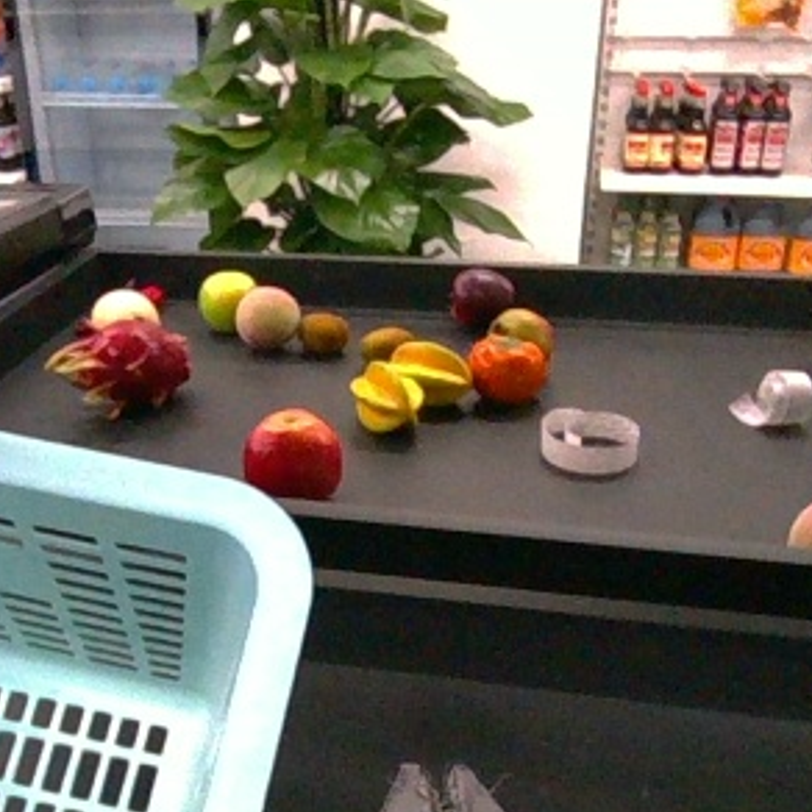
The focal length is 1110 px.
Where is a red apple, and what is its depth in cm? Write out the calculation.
Pixel: (296, 449)
Edge pixels: (243, 454), (340, 454)
Apparent span = 340 − 243 = 97 px
Real span ≈ 9.3 cm
Distance = focal length × real span / apparent span = 1110 × 9.3 / 97 = 106.4 cm
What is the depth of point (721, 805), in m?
0.698
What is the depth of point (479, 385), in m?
1.254
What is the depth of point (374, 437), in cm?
118.7
